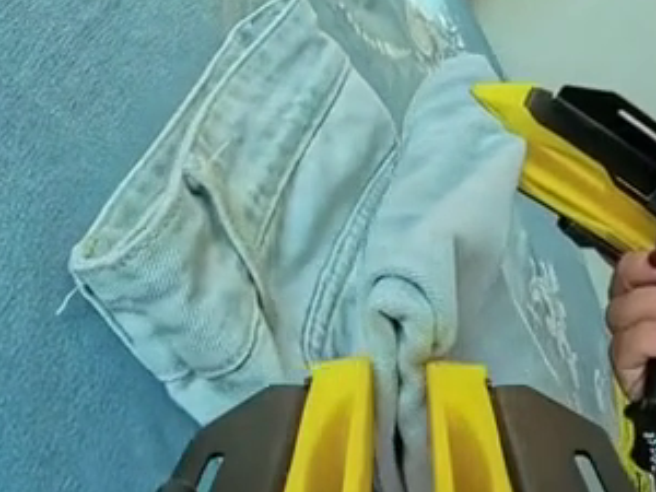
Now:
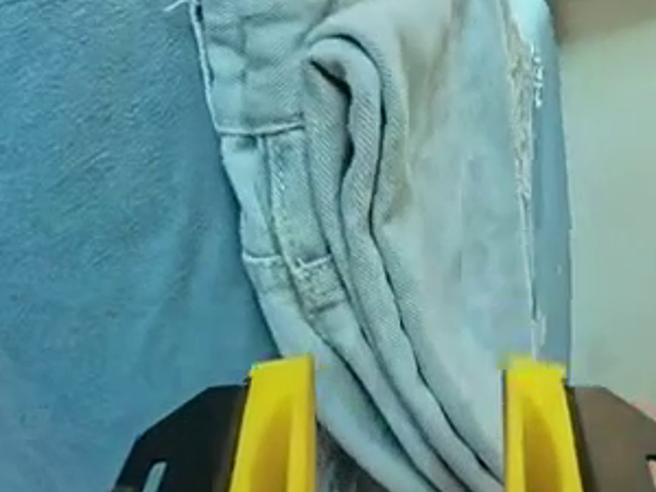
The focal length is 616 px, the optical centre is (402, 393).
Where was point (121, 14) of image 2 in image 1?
[21, 349]
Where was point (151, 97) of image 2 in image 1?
[85, 401]
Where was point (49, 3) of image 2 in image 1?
out of view
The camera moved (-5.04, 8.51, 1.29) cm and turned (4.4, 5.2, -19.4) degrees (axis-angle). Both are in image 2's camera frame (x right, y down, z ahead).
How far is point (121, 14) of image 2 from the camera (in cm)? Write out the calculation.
Same point in image 1: (21, 349)
Lens distortion: too large to triangulate
Depth by eye ≈ 18.5 cm
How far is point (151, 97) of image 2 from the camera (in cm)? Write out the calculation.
Same point in image 1: (85, 401)
Lens distortion: too large to triangulate
Depth by eye ≈ 20.6 cm
